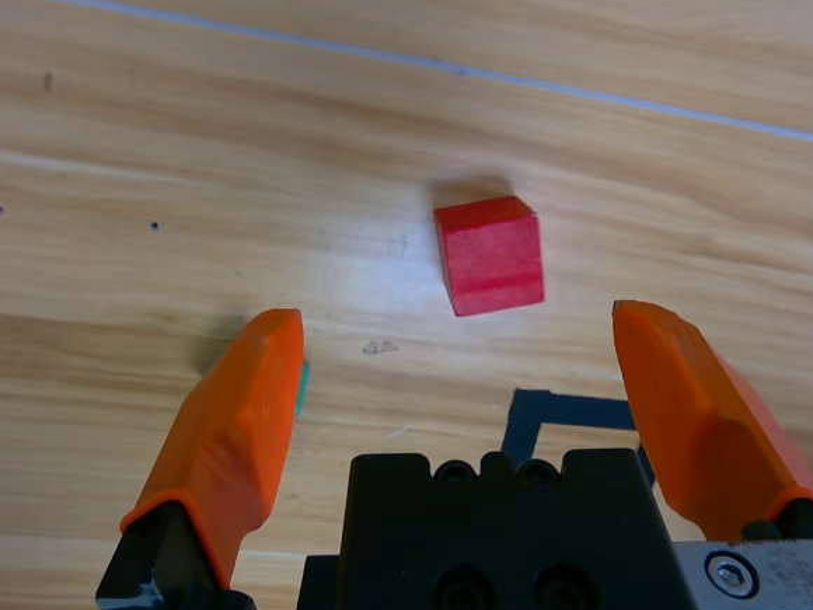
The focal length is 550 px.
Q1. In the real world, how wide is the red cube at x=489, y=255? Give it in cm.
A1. 4.2 cm

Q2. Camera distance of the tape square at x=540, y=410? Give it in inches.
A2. 12.1 in

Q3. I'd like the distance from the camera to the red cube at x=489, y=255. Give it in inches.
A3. 9.2 in

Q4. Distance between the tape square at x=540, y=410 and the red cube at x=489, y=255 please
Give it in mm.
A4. 117 mm

